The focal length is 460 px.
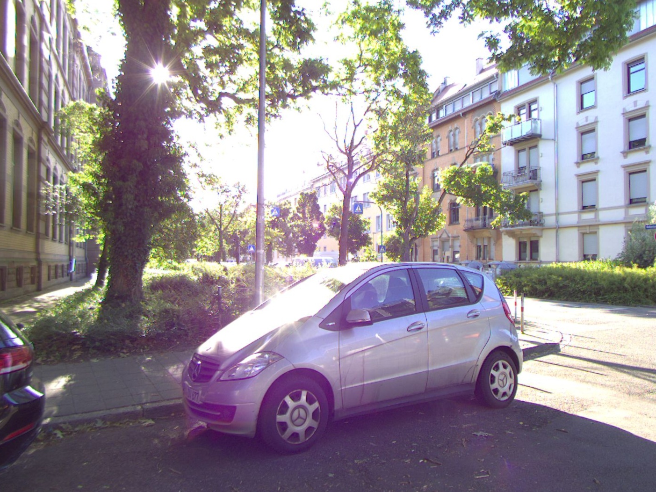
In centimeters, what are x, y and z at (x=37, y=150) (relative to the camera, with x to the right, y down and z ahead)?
(-1163, -366, 1801)

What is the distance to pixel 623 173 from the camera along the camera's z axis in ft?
95.9

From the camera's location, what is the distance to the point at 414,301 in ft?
15.7

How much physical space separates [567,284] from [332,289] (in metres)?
18.9

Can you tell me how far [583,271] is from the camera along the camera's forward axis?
19.8m

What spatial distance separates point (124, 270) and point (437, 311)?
721cm

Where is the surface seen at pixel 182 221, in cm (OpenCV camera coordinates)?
(-639, -101, 1999)

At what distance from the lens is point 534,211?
3495 cm

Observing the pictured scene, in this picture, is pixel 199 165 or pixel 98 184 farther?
pixel 199 165

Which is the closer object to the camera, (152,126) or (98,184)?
(152,126)

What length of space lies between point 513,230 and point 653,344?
2975cm

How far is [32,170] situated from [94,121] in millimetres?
10634

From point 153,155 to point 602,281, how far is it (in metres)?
17.5

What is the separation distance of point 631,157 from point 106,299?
3082 cm

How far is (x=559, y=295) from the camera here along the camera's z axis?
20298mm

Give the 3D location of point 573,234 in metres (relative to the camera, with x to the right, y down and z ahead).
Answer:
(16.92, -0.78, 32.34)

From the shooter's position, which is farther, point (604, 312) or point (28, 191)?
point (28, 191)

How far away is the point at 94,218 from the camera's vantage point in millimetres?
9584

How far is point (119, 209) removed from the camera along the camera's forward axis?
9.27 metres

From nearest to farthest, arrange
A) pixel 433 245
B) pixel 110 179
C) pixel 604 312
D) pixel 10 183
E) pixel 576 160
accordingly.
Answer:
pixel 110 179
pixel 604 312
pixel 10 183
pixel 576 160
pixel 433 245

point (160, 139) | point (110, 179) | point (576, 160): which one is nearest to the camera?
point (110, 179)

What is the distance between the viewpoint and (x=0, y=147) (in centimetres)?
1346

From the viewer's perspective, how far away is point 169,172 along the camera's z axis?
10292 millimetres
